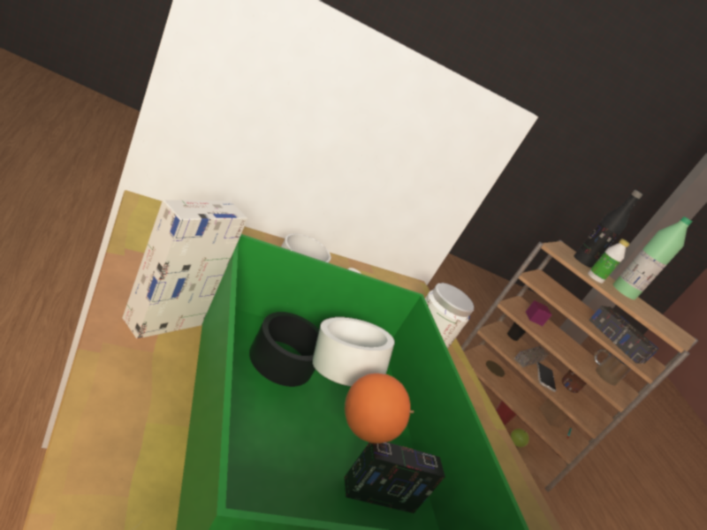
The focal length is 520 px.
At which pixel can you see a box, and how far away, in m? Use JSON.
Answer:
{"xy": [393, 476], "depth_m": 0.559}

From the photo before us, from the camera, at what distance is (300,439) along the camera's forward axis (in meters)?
0.61

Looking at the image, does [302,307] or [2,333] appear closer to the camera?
[302,307]

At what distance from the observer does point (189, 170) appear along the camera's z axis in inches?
34.99

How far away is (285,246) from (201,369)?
27.2 centimetres

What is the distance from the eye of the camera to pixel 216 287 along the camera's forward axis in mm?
665

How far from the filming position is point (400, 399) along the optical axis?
1.747 feet

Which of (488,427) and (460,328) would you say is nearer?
(488,427)

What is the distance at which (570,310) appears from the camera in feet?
6.04

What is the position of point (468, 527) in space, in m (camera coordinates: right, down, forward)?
(0.123, 0.280, 0.555)

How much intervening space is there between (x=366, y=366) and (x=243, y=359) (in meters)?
0.17

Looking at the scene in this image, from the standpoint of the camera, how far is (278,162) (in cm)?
91.5

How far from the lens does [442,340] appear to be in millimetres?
711

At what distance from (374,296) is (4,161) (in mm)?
1884

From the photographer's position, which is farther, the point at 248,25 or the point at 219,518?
the point at 248,25

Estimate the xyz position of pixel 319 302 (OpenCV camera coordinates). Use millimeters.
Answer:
(-50, 55, 770)

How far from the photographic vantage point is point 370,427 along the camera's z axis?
0.52m

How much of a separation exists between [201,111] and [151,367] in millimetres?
436
